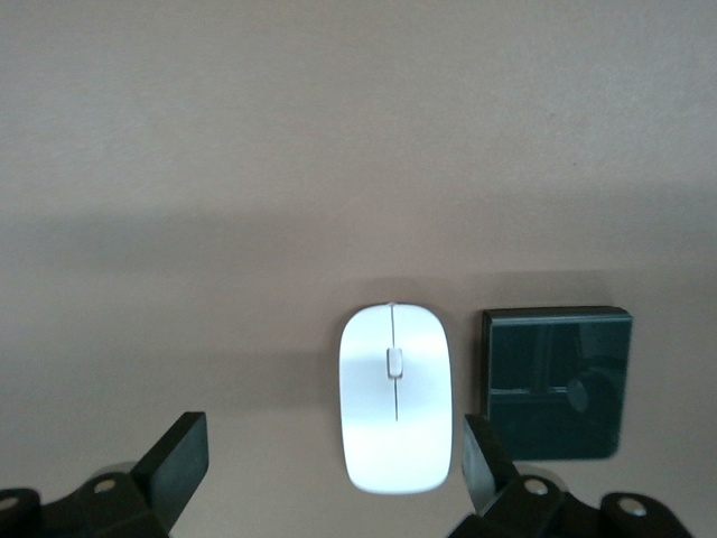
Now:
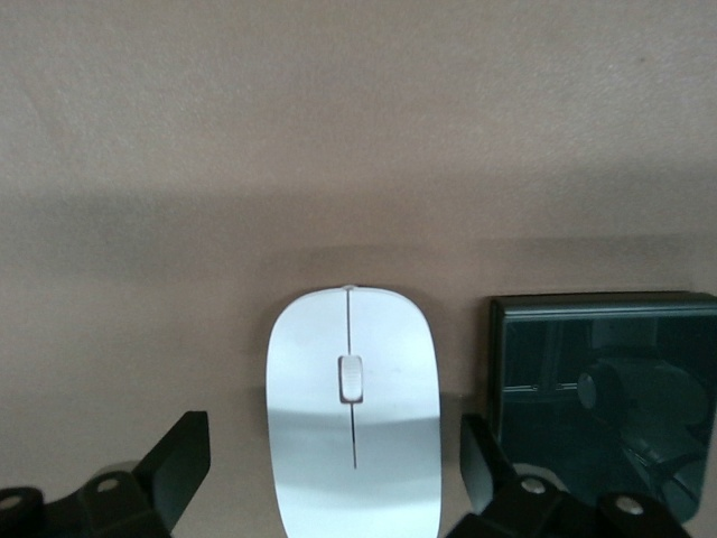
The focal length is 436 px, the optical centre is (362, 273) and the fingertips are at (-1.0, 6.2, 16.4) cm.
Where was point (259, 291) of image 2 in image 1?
[322, 304]
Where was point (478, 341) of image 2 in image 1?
[475, 341]
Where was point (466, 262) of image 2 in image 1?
[467, 288]
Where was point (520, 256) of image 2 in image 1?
[503, 280]
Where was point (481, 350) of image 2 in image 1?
[476, 352]
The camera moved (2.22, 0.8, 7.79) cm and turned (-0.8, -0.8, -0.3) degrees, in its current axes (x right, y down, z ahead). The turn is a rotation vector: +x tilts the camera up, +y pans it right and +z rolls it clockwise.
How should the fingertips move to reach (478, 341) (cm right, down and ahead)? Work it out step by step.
Same point in image 1: (475, 341)
Lens distortion: small
Corrected for the turn = (475, 341) rotated by (0.8, 0.8, 0.3) degrees = (481, 336)
Shift in y = 336 - 341 = -5 px, too small to triangulate
Depth ≈ 15.3 cm
Right of the camera = (x - centre x) * depth / focal length = (478 - 362) * 15.3 / 436 = 4.1 cm
Down from the camera = (y - centre y) * depth / focal length = (341 - 273) * 15.3 / 436 = 2.4 cm
Offset = (right, down, depth) - fingertips = (4.1, 2.4, 15.3) - (-1.0, 6.2, 16.4) = (5.1, -3.8, -1.1) cm
Between the fingers? no
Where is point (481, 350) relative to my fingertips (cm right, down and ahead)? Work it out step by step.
Same point in image 1: (476, 352)
Lens distortion: small, but there's too little parallax to triangulate reliably
Depth ≈ 15.4 cm
Right of the camera = (x - centre x) * depth / focal length = (481 - 362) * 15.4 / 436 = 4.2 cm
Down from the camera = (y - centre y) * depth / focal length = (350 - 273) * 15.4 / 436 = 2.7 cm
Offset = (right, down, depth) - fingertips = (4.2, 2.7, 15.4) - (-1.0, 6.2, 16.4) = (5.2, -3.5, -1.0) cm
Between the fingers? no
